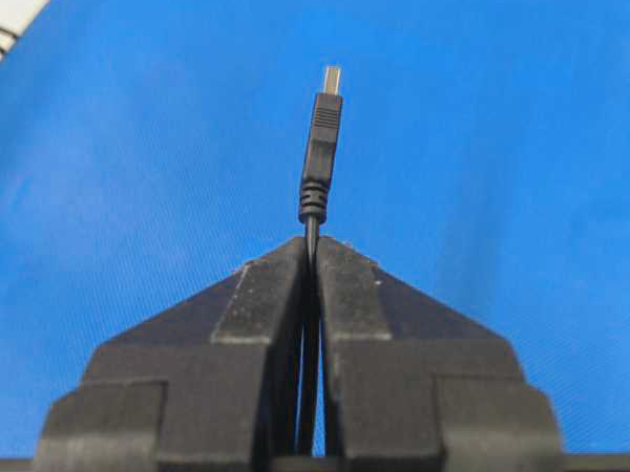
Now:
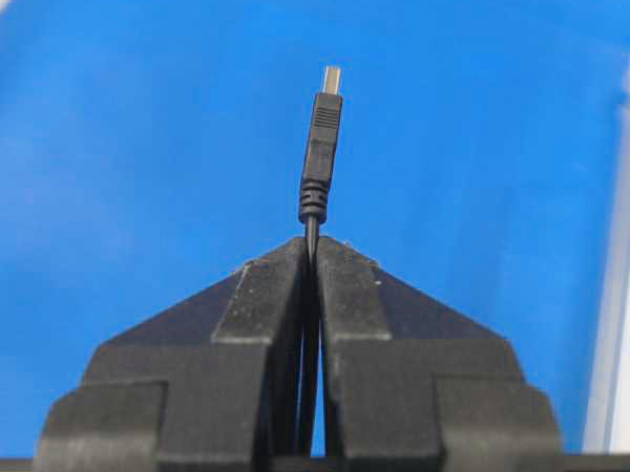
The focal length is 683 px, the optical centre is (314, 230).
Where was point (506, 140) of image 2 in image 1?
[579, 155]
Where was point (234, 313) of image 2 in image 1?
on the gripper
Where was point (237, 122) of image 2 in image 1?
[298, 129]
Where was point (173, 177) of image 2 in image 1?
[232, 185]
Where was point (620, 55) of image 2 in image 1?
out of view
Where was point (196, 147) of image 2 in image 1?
[256, 154]
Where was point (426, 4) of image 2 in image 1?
[493, 12]
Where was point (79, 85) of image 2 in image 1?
[135, 88]
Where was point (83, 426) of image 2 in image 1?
on the gripper
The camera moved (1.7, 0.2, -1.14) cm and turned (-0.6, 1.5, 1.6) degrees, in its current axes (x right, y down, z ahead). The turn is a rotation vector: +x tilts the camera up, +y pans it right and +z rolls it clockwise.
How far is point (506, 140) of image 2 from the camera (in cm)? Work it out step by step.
Match in image 1: (579, 155)
Lens distortion: small
With the camera's turn undone = (579, 155) rotated by (0.6, -1.5, -1.6) degrees = (557, 141)
Disparity in x = 557 − 506 = 51 px
Pixels from centre = 557 − 314 = 243 px
Depth = (focal length × move right − pixels from centre × move ahead) / disparity = (683 × 1.7 − 243 × (-1.14)) / 51 = (1161.1 − (-277.02)) / 51 = 1438.12 / 51 = 28.2 cm
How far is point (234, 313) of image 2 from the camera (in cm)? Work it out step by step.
Match in image 1: it moves with the camera, so can't triangulate
Depth ≈ 10.6 cm
